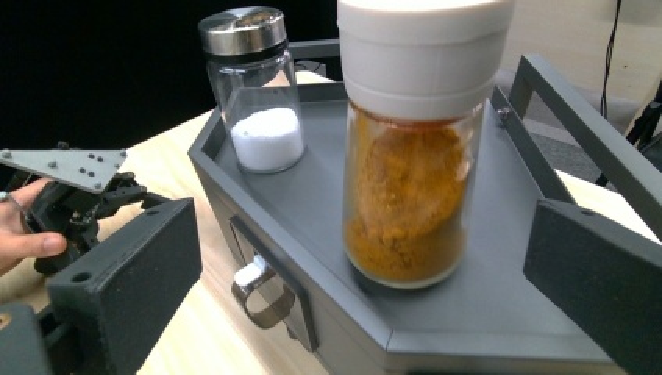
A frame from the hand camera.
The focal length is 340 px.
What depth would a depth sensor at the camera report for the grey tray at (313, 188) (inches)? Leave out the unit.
10.0
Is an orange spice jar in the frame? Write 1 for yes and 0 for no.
1
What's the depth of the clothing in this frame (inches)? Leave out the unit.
clothing not visible
